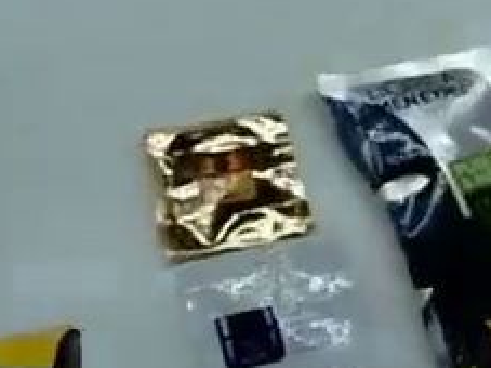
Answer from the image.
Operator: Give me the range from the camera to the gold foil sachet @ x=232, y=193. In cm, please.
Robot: 19.2 cm
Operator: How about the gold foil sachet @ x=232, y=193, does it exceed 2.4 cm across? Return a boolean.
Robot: True
